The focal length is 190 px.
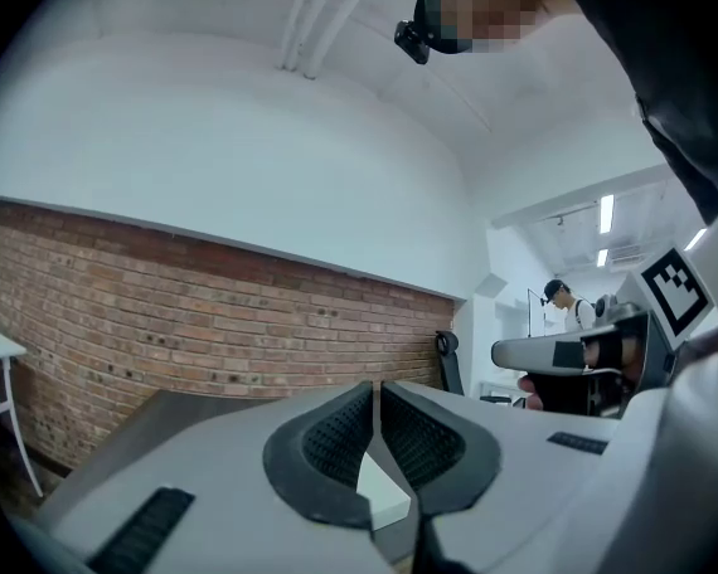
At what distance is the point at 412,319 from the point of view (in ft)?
4.185

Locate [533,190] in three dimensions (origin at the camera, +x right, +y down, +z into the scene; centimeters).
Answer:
(140.5, -80.0, 108.5)

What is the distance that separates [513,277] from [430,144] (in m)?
1.912

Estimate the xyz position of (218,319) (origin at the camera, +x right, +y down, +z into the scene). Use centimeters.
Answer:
(-62.9, 14.2, 74.9)

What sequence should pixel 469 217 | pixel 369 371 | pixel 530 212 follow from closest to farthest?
pixel 369 371
pixel 530 212
pixel 469 217

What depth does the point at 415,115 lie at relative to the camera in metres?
1.501

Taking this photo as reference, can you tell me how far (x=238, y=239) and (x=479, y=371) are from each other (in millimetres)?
1802

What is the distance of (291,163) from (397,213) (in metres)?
0.690

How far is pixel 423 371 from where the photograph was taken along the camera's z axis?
1261 mm

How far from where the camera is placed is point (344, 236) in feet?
3.140

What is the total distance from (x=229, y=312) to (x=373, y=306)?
30.10 inches

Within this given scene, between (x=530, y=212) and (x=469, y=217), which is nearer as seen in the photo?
(x=530, y=212)

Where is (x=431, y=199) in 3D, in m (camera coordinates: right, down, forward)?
(0.570, -0.705, 1.370)

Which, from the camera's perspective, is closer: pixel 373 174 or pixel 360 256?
pixel 360 256

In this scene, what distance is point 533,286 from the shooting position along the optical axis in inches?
99.66

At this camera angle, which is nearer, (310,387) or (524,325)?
(310,387)

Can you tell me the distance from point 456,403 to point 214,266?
100.3 cm

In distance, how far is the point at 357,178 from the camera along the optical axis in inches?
41.36

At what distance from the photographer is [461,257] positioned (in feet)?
4.761

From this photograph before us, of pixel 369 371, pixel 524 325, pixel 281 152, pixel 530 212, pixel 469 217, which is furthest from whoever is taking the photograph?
pixel 524 325

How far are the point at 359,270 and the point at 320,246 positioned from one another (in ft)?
0.758

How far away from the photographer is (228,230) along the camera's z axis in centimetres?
70.1

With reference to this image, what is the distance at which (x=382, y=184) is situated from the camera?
1140mm
